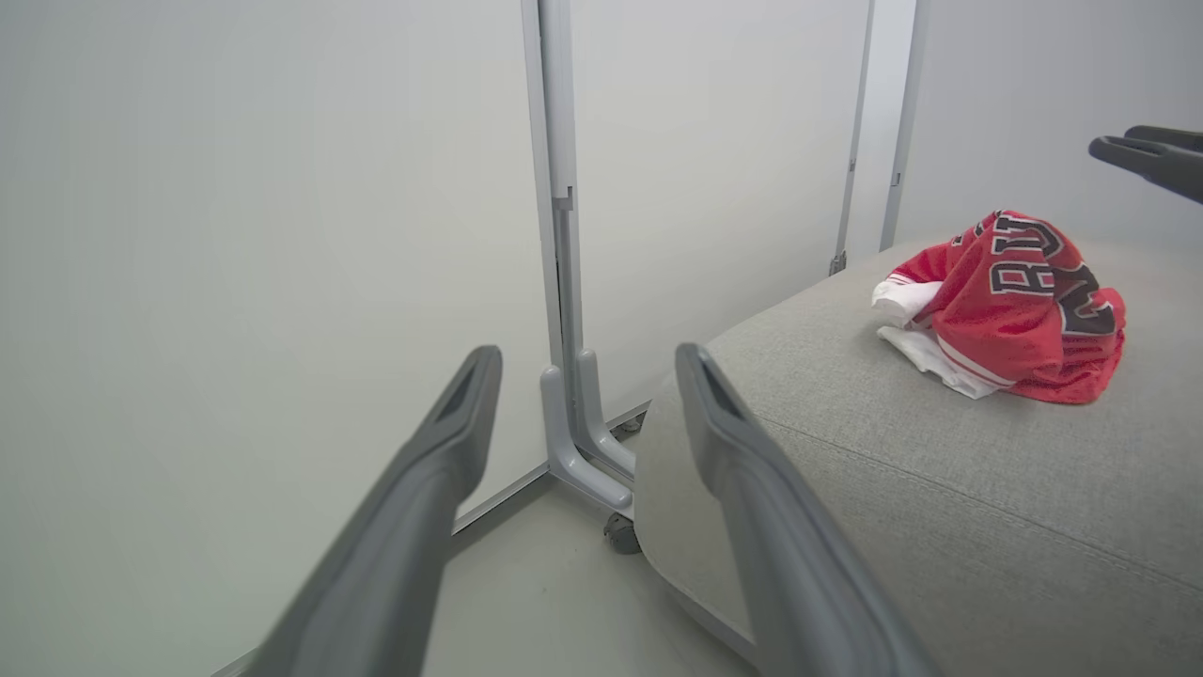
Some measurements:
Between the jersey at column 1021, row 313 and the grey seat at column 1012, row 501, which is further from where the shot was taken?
the jersey
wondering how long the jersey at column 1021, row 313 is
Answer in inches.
6.0 in
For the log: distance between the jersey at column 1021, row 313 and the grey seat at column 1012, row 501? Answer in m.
0.135 m
